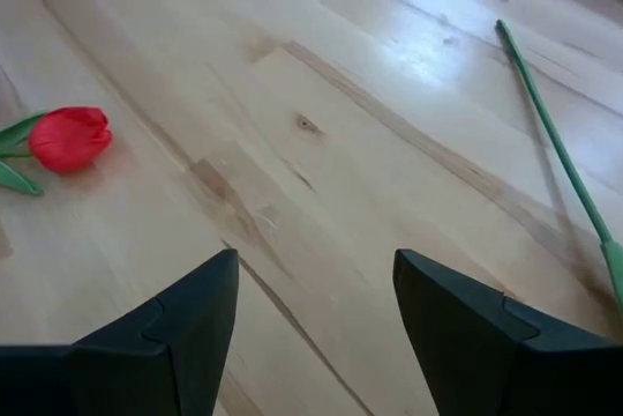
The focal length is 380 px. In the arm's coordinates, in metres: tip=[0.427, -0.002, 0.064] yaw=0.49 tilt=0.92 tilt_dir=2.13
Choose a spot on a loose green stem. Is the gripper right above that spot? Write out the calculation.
Loose green stem: pixel (552, 136)
Spot straight below the gripper: (326, 332)
Offset right in the picture ≈ 0.135 m
Offset up in the picture ≈ 0.107 m
Picture right, in the arm's axes = (cos(yaw), sin(yaw)) = (cos(0.49), sin(0.49)) = (0.882, 0.471)
Picture up, in the arm's axes = (-sin(yaw), cos(yaw)) = (-0.471, 0.882)
Move = offset right * picture right + offset up * picture up = 0.135 * (0.882, 0.471) + 0.107 * (-0.471, 0.882) = (0.069, 0.158) m
Goal = tip + move = (0.427, -0.002) + (0.069, 0.158) = (0.496, 0.156) m
Distance to move = sqrt(0.069^2 + 0.158^2) = 0.172 m
Lined up (within 0.02 m)? 0.172 >= 0.02, so no
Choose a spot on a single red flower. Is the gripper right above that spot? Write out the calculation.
Single red flower: pixel (69, 136)
Spot straight below the gripper: (326, 332)
Offset right in the picture ≈ -0.139 m
Offset up in the picture ≈ 0.103 m
Picture right, in the arm's axes = (cos(yaw), sin(yaw)) = (cos(0.49), sin(0.49)) = (0.882, 0.471)
Picture up, in the arm's axes = (-sin(yaw), cos(yaw)) = (-0.471, 0.882)
Move = offset right * picture right + offset up * picture up = -0.139 * (0.882, 0.471) + 0.103 * (-0.471, 0.882) = (-0.171, 0.025) m
Goal = tip + move = (0.427, -0.002) + (-0.171, 0.025) = (0.256, 0.023) m
Distance to move = sqrt((-0.171)^2 + 0.025^2) = 0.173 m
Lined up (within 0.02 m)? 0.173 >= 0.02, so no
